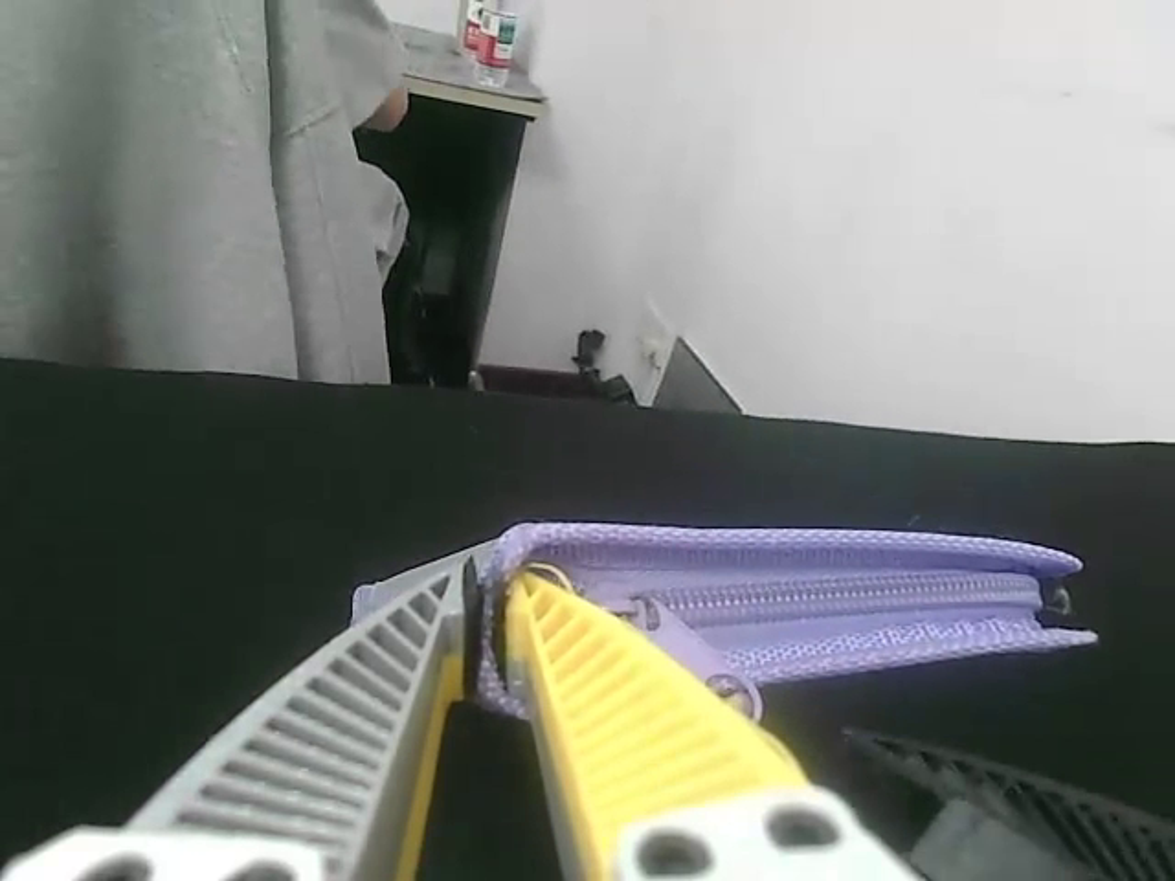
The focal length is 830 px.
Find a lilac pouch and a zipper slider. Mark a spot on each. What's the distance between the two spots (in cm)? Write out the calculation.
Lilac pouch: pixel (757, 606), depth ≈ 19.0 cm
Zipper slider: pixel (680, 637), depth ≈ 17.0 cm
Difference across the image ≈ 2.0 cm
Depth difference = 19.0 - 17.0 = 2.0 cm
Total distance = √(difference across the image² + depth difference²) = √(2.0² + 2.0²) = 2.8 cm
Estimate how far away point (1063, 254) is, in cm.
88.8
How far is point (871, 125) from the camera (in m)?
1.208
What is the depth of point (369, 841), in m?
0.085
